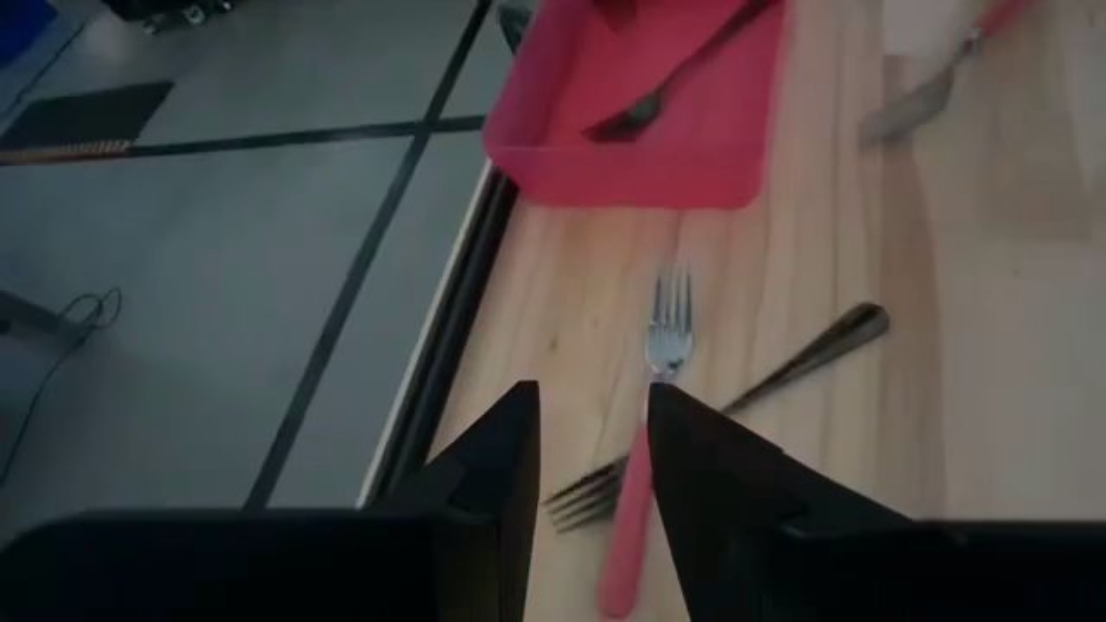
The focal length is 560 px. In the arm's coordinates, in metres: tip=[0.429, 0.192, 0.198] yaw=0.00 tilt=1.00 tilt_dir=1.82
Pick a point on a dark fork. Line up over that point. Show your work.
Dark fork: pixel (581, 503)
Going straight down, the gripper lands at: (735, 581)
Gap right in the picture ≈ -0.073 m
Gap up in the picture ≈ 0.043 m
Picture right, in the arm's axes = (cos(yaw), sin(yaw)) = (cos(0.00), sin(0.00)) = (1.000, 0.000)
Picture up, in the arm's axes = (-sin(yaw), cos(yaw)) = (0.000, 1.000)
Move = gap right * picture right + gap up * picture up = -0.073 * (1.000, 0.000) + 0.043 * (0.000, 1.000) = (-0.073, 0.043) m
New position = tip + move = (0.429, 0.192) + (-0.073, 0.043) = (0.356, 0.235) m
Distance to move = sqrt((-0.073)^2 + 0.043^2) = 0.085 m
Lined up before the move (within 0.02 m)? 0.085 >= 0.02, so no
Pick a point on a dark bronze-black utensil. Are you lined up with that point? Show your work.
Dark bronze-black utensil: pixel (624, 126)
Going straight down, the gripper lands at: (735, 581)
Gap right in the picture ≈ -0.022 m
Gap up in the picture ≈ 0.314 m
Picture right, in the arm's axes = (cos(yaw), sin(yaw)) = (cos(0.00), sin(0.00)) = (1.000, 0.000)
Picture up, in the arm's axes = (-sin(yaw), cos(yaw)) = (0.000, 1.000)
Move = gap right * picture right + gap up * picture up = -0.022 * (1.000, 0.000) + 0.314 * (0.000, 1.000) = (-0.022, 0.314) m
New position = tip + move = (0.429, 0.192) + (-0.022, 0.314) = (0.407, 0.506) m
Distance to move = sqrt((-0.022)^2 + 0.314^2) = 0.315 m
Lined up (within 0.02 m)? 0.315 >= 0.02, so no
